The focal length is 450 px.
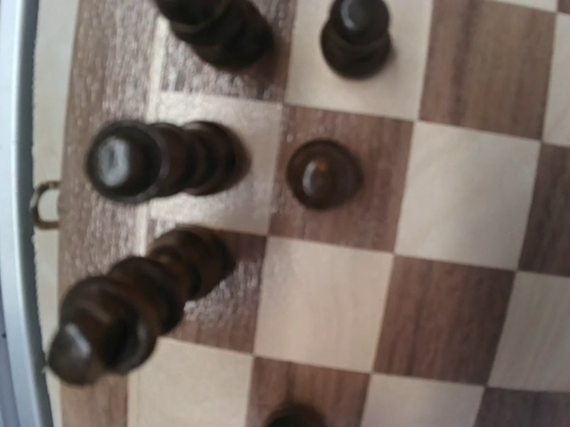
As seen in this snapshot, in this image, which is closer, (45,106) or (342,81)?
(342,81)

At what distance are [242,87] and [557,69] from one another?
73 mm

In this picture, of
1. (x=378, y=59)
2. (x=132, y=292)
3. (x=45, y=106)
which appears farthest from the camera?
(x=45, y=106)

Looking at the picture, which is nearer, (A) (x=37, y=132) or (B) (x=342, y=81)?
(B) (x=342, y=81)

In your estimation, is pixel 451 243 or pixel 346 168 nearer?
pixel 346 168

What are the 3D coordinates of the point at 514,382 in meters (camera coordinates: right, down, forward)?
(0.059, 0.043, 0.104)

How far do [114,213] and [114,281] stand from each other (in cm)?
4.8

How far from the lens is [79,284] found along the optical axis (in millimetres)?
64

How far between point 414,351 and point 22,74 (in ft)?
0.47

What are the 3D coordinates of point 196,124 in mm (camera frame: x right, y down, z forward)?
(-19, -20, 98)

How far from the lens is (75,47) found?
0.10m

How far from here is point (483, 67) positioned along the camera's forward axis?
0.10m

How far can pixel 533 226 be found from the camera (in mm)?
98

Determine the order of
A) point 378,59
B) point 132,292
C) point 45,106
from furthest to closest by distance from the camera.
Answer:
point 45,106 → point 378,59 → point 132,292

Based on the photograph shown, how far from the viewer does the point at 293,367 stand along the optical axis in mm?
110

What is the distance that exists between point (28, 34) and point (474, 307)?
155 mm

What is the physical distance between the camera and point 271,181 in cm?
10.4

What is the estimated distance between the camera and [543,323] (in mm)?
101

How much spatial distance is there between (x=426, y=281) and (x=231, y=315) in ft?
0.16

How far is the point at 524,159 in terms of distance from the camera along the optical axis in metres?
0.10

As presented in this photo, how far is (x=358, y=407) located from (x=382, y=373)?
1.1 cm

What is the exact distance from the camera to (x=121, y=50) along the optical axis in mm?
103

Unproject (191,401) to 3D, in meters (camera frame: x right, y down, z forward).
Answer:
(-0.024, 0.050, 0.114)
